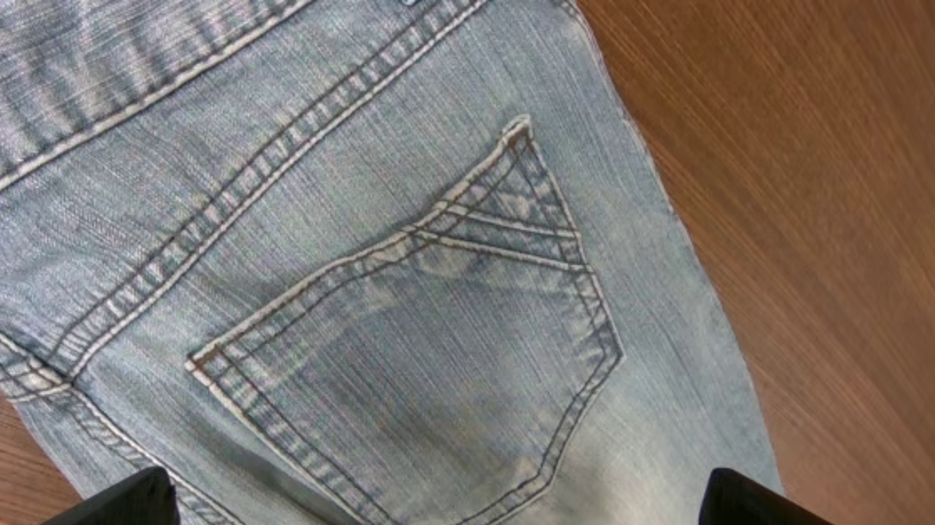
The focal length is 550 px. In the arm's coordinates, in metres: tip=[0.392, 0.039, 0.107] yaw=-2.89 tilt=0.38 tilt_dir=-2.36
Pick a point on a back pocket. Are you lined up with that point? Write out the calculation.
Back pocket: pixel (414, 374)
Spot straight below the gripper: (337, 313)
Error right in the image ≈ 0.030 m
Error up in the image ≈ -0.028 m
Image right, in the arm's axes = (cos(yaw), sin(yaw)) = (cos(-2.89), sin(-2.89)) = (-0.969, -0.249)
Image up, in the arm's axes = (-sin(yaw), cos(yaw)) = (0.249, -0.969)
Move = error right × image right + error up × image up = 0.030 × (-0.969, -0.249) + (-0.028) × (0.249, -0.969) = (-0.036, 0.020) m
Goal = tip + move = (0.392, 0.039) + (-0.036, 0.020) = (0.356, 0.059) m
Length of the move = √((-0.036)² + 0.020²) = 0.041 m
Lined up (within 0.02 m)? 0.041 ≥ 0.02, so no
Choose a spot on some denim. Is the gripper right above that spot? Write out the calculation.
Denim: pixel (310, 275)
Spot straight below the gripper: (337, 313)
Error right in the image ≈ -0.009 m
Error up in the image ≈ 0.016 m
Image right, in the arm's axes = (cos(yaw), sin(yaw)) = (cos(-2.89), sin(-2.89)) = (-0.969, -0.249)
Image up, in the arm's axes = (-sin(yaw), cos(yaw)) = (0.249, -0.969)
Move = error right × image right + error up × image up = -0.009 × (-0.969, -0.249) + 0.016 × (0.249, -0.969) = (0.013, -0.013) m
Goal = tip + move = (0.392, 0.039) + (0.013, -0.013) = (0.405, 0.026) m
Length of the move = √(0.013² + (-0.013)²) = 0.018 m
Lined up (within 0.02 m)? 0.018 < 0.02, so yes
